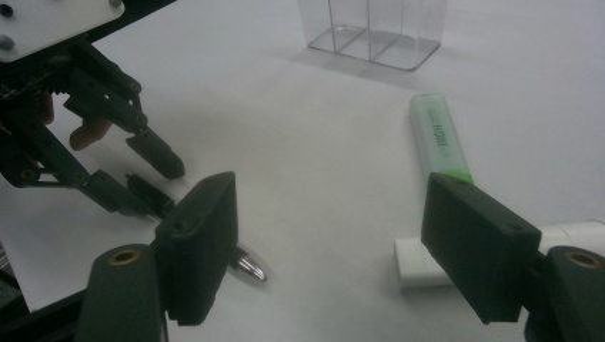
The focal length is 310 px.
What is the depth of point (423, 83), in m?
0.260
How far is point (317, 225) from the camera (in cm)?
18.5
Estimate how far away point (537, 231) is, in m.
0.065
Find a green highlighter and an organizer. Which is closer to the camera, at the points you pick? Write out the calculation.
Green highlighter: at (440, 148), depth ≈ 18.8 cm
Organizer: at (381, 32), depth ≈ 26.4 cm
Comparison: 18.8 < 26.4
Closer to the camera: green highlighter
